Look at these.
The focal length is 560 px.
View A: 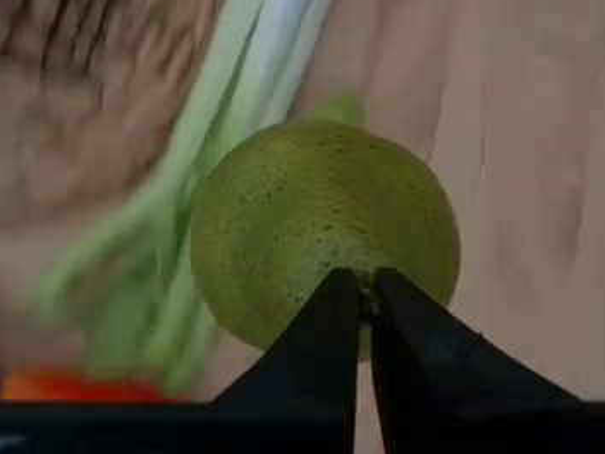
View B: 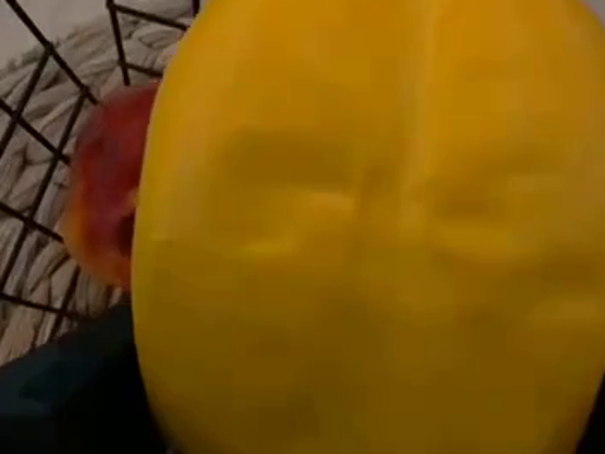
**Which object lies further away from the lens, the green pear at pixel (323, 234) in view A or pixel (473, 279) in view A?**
pixel (473, 279) in view A

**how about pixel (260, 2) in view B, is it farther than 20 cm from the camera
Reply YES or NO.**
NO

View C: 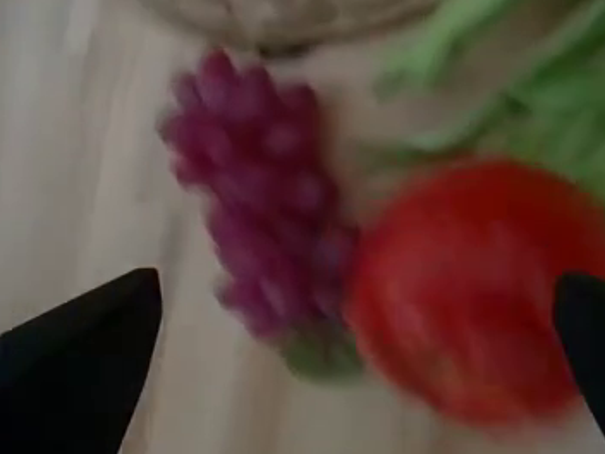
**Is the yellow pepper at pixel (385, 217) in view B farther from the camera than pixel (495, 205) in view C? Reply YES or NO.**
NO

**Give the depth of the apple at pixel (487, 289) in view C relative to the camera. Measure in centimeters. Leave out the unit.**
13.6

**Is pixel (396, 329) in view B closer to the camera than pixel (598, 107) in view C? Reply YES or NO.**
YES

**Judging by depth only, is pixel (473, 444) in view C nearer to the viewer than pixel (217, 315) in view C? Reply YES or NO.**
YES

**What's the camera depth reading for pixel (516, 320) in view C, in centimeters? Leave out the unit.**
13.4

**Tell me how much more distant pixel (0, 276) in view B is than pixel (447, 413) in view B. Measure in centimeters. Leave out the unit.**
14.9

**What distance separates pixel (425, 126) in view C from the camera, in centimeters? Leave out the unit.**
21.7

